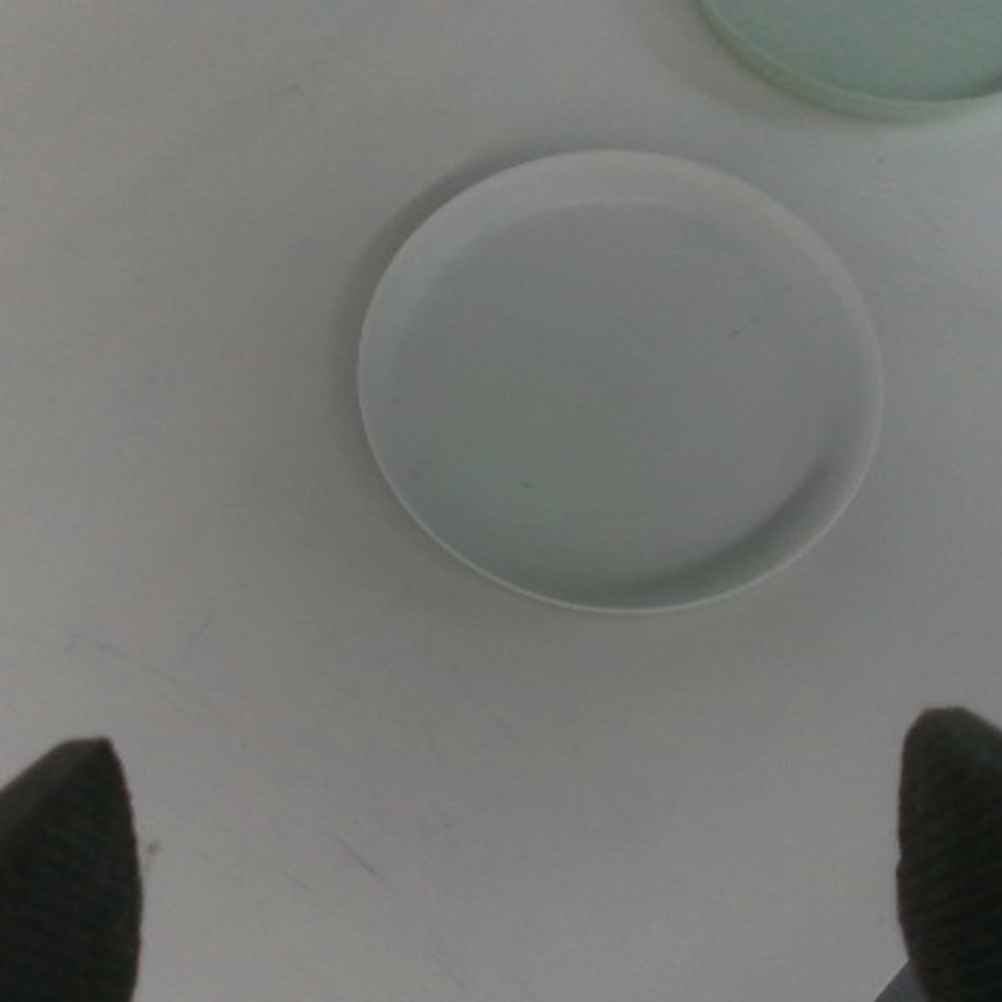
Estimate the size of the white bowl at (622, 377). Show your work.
Actual span ≈ 19.2 cm
Opposite edges: (357, 381), (883, 381)
Span in the image = 883 − 357 = 526 px
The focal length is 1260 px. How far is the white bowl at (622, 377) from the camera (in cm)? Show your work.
Depth = focal length × actual span / span in the image = 1260 × 19.2 / 526 = 46.0 cm
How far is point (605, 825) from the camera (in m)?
0.409
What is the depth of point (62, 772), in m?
0.106
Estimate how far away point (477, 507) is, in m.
0.444
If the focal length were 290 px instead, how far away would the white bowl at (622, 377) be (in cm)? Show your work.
Depth = focal length × actual span / span in the image = 290 × 19.2 / 526 = 10.6 cm
